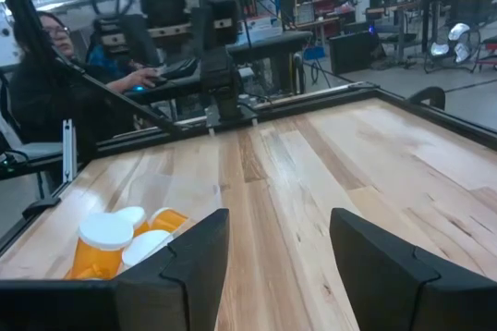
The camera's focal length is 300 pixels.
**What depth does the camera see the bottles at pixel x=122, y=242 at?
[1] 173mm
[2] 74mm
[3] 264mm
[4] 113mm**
[3]

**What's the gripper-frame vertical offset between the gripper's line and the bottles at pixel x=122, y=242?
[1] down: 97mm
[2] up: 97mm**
[1]

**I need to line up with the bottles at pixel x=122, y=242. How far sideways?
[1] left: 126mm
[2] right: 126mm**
[1]

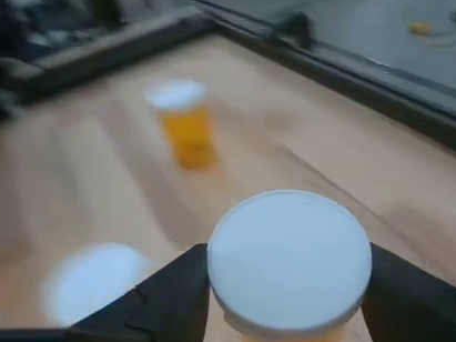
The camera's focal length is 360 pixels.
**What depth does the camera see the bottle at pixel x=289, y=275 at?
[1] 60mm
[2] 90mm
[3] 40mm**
[2]

